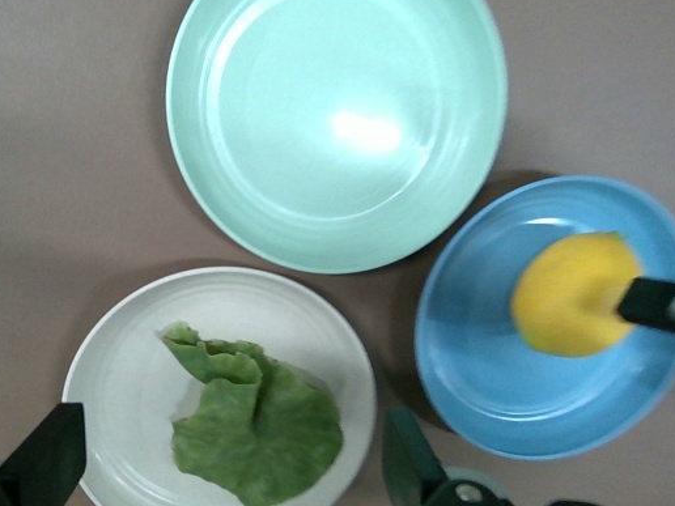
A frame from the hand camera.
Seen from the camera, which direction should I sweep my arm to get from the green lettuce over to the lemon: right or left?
right
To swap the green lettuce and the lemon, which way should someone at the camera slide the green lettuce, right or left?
right
